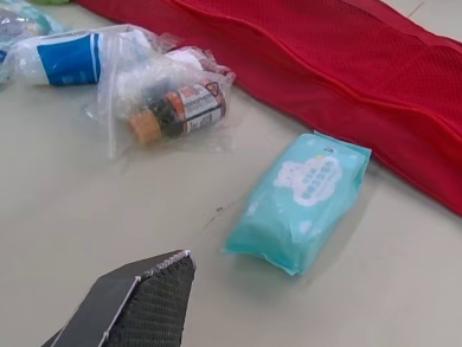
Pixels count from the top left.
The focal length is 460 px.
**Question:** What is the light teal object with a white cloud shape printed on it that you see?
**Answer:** It looks like a small soft pack of wipes or tissues.

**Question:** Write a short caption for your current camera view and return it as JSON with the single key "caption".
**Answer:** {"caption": "A soft packet, bagged items and a mesh fabric item on a pale surface"}

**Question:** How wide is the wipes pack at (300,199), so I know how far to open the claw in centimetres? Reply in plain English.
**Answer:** I'd put it at 5.1 cm.

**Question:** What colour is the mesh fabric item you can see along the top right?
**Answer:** Red

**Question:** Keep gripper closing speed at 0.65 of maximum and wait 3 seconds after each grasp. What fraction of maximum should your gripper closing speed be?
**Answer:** 0.65 of maximum

